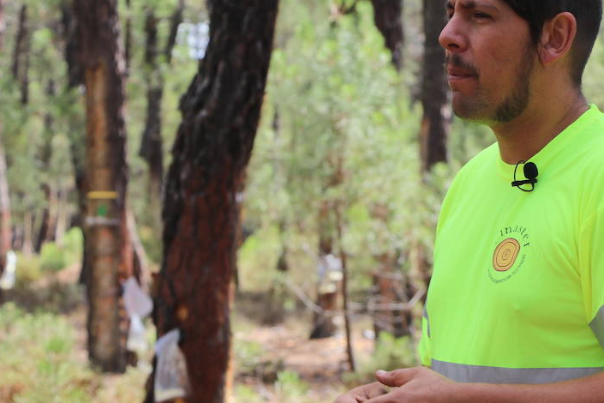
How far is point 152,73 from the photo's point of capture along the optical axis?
695 inches

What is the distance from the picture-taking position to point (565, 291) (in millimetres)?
1716

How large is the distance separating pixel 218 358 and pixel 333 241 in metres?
4.37

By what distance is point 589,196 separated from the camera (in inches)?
67.5

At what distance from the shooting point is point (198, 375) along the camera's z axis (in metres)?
5.63

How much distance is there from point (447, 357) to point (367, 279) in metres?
8.52

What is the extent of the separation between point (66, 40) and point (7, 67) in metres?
1.72

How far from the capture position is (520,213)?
1.86 m

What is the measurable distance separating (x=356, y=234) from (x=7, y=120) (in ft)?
24.5

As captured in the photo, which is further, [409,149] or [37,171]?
[37,171]

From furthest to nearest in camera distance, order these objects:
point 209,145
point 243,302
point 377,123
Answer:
point 243,302 → point 377,123 → point 209,145

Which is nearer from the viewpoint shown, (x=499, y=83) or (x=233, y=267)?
(x=499, y=83)

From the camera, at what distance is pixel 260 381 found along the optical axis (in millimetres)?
10254

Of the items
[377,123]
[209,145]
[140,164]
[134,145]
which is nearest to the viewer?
[209,145]

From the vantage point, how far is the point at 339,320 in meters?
13.4

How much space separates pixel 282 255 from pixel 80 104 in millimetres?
3170

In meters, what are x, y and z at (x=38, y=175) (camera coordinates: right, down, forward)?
(-4.35, -0.43, 18.84)

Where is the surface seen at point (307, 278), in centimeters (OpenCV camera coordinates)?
(7, 100, 1446)

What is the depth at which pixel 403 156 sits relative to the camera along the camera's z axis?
9507mm

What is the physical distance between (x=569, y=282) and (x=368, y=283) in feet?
28.7

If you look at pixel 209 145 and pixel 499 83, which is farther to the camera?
pixel 209 145

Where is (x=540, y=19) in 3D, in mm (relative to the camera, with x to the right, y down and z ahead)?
(405, -310, 1860)

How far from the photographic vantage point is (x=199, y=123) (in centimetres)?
548
